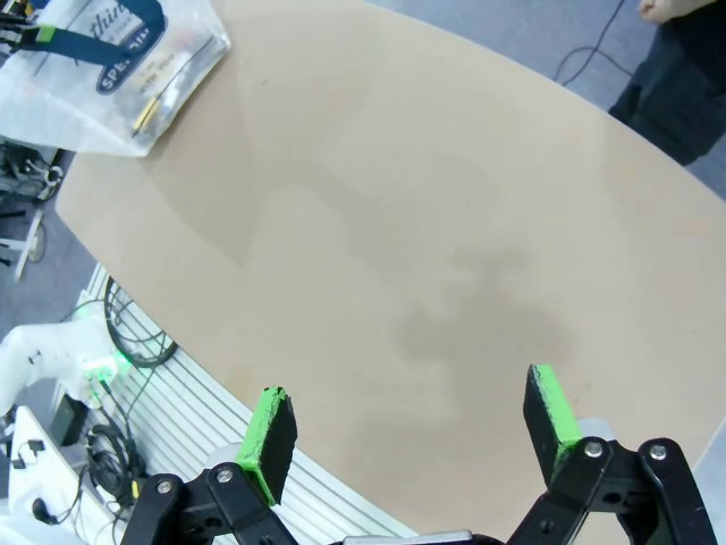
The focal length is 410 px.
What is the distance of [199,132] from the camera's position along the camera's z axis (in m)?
0.591

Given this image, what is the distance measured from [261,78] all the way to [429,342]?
46.1 cm

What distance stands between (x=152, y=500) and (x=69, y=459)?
3.388 feet

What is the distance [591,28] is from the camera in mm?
1269

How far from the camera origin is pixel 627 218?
0.452 meters

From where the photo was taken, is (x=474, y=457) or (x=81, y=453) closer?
(x=474, y=457)

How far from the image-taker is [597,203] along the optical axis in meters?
0.463

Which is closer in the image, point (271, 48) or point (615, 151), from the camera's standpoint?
point (615, 151)

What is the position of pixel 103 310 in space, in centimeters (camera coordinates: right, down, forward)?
(-55.0, 6.3, 75.3)

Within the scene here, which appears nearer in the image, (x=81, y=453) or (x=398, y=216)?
(x=398, y=216)

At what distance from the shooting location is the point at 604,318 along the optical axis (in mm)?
456

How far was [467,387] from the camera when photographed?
489mm

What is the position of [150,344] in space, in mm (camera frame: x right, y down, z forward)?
(-422, 126, 736)

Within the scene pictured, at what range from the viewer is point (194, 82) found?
0.579m

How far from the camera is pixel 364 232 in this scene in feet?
1.725

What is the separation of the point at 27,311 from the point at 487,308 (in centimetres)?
195.2

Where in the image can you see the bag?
[114,67]

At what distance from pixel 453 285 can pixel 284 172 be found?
0.276 meters
